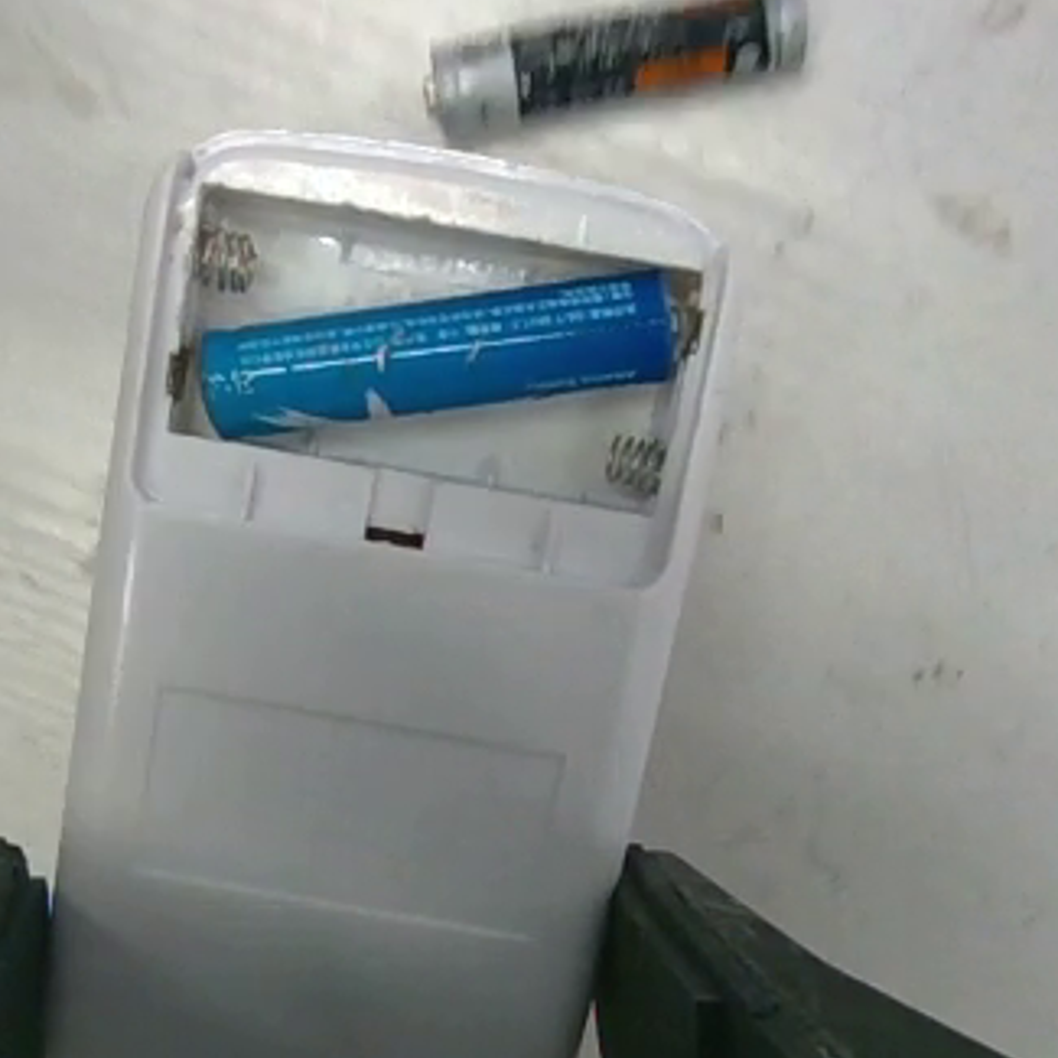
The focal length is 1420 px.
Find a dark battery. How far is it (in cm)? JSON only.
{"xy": [616, 56], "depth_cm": 15.9}
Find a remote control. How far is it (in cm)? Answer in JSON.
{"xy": [343, 896], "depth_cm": 13.2}
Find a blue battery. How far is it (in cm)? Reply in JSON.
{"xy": [447, 359], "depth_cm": 12.5}
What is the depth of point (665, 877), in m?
0.131
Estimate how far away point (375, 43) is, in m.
0.170
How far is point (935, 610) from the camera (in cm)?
17.5
